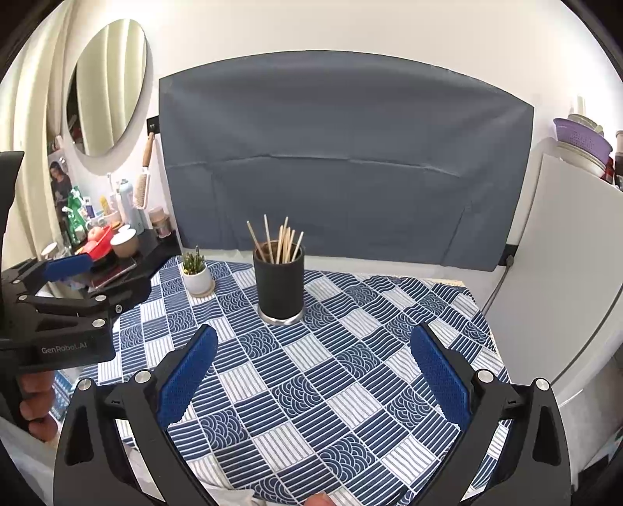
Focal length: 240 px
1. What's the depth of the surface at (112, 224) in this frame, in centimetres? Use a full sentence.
Along the camera's viewing axis, the surface at (112, 224) is 70.1cm out.
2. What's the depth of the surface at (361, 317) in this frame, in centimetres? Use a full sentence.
Along the camera's viewing axis, the surface at (361, 317) is 53.4cm out.
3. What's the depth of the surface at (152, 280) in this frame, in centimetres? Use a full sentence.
Along the camera's viewing axis, the surface at (152, 280) is 60.4cm out.
